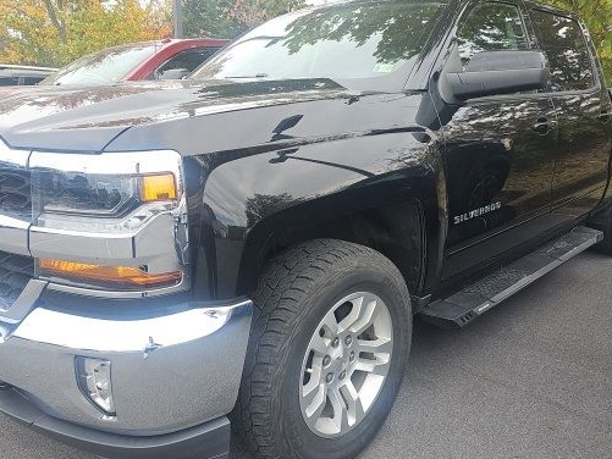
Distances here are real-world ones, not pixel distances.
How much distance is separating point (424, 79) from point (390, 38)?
428 millimetres

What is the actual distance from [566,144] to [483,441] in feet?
6.04

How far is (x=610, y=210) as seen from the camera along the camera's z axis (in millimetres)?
4590

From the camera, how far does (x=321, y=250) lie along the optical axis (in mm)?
2047

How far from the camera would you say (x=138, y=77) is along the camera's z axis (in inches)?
215

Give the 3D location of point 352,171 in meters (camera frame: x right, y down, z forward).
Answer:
(0.17, -0.21, 2.04)

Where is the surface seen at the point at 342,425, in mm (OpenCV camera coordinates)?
(141, 758, 2200)

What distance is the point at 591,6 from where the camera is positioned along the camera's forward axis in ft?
19.0

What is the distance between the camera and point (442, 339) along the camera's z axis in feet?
10.9

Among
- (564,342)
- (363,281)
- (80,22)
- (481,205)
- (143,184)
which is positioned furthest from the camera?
(80,22)

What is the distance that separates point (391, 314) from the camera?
2.30 meters

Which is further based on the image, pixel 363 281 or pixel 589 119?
pixel 589 119

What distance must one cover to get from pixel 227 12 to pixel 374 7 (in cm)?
2349

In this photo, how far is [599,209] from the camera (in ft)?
14.0

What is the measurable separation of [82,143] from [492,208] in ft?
6.54

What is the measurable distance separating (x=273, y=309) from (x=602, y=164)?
3.03 meters

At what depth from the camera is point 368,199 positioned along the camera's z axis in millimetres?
2120

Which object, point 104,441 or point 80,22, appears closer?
point 104,441

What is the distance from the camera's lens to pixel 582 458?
2.30 m

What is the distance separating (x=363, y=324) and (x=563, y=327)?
1.87 metres

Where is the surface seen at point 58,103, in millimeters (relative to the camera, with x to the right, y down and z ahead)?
(-908, -463, 2020)

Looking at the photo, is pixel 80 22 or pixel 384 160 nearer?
pixel 384 160

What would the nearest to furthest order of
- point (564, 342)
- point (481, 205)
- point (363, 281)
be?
point (363, 281)
point (481, 205)
point (564, 342)
